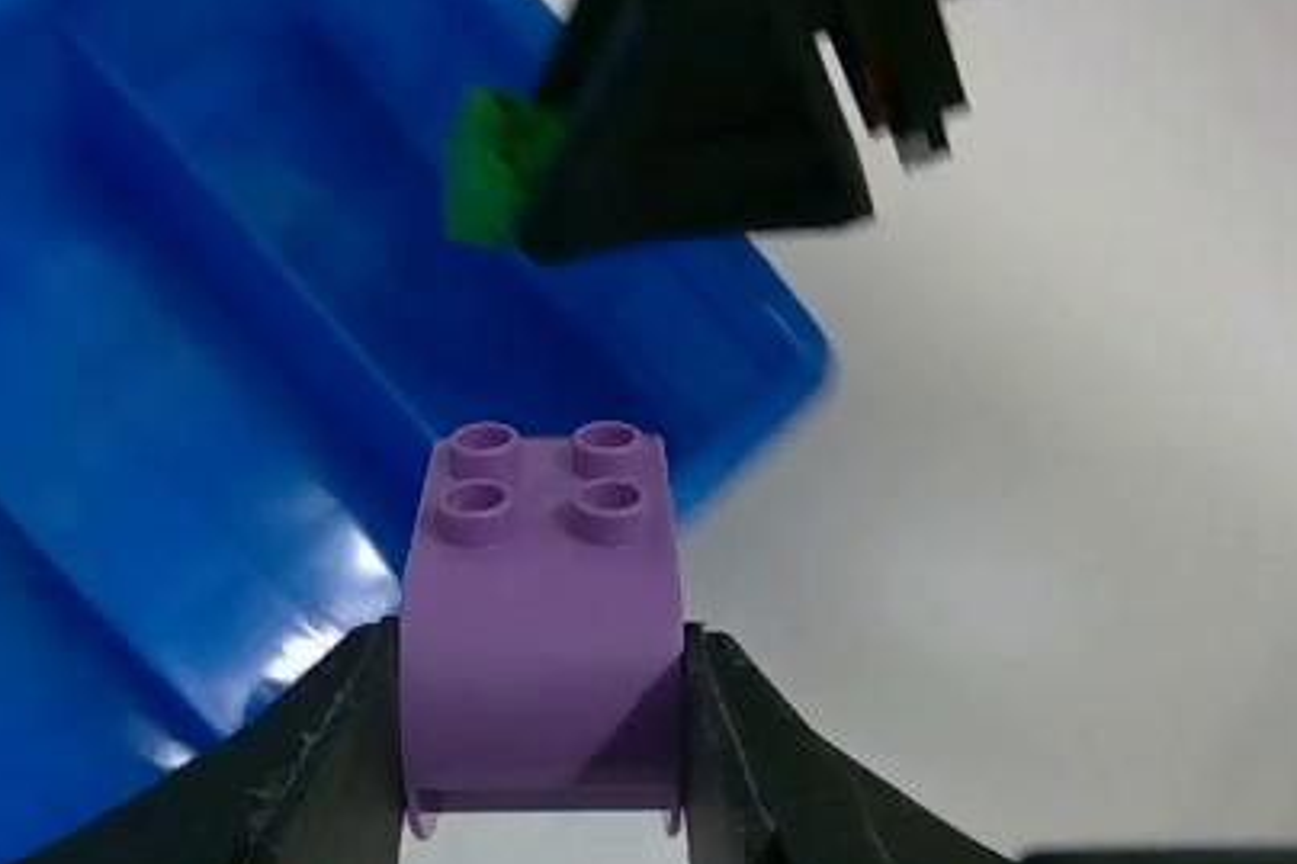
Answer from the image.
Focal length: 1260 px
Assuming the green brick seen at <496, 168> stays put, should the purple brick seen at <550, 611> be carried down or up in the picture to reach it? up
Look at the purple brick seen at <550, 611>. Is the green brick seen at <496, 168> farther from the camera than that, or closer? farther
